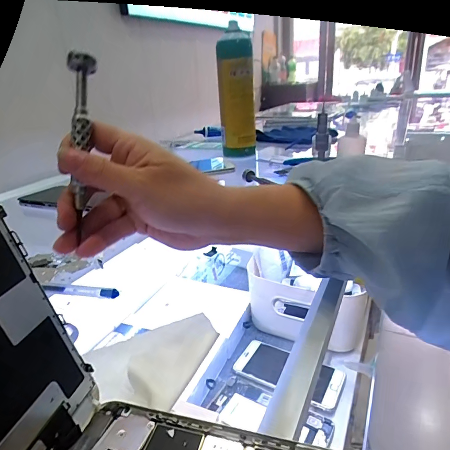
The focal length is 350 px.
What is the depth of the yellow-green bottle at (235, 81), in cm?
63.3
